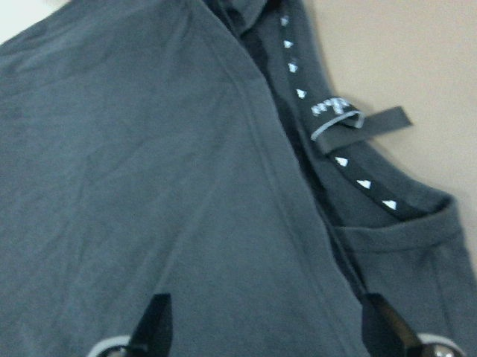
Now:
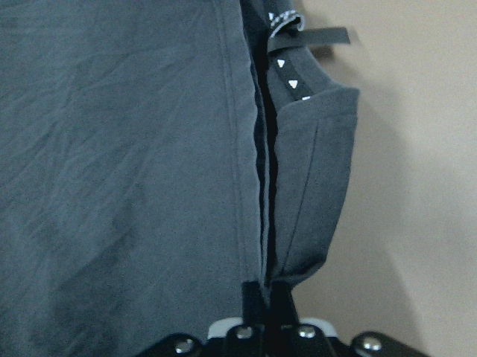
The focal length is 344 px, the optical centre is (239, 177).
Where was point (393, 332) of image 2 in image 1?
out of view
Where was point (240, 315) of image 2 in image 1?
out of view
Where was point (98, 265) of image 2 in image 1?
out of view
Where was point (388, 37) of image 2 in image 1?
out of view
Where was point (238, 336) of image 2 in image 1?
out of view
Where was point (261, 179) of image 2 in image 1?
out of view
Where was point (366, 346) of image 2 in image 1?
out of view
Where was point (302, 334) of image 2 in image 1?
on the gripper
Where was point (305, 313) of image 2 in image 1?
out of view
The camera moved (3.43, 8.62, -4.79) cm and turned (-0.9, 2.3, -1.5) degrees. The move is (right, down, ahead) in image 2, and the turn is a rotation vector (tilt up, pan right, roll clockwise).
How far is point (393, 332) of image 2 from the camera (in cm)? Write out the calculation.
In image 1: out of view, so can't triangulate
Depth by eye: about 18.3 cm
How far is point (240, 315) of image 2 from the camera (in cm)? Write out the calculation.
In image 1: out of view, so can't triangulate
Depth by eye: about 18.0 cm
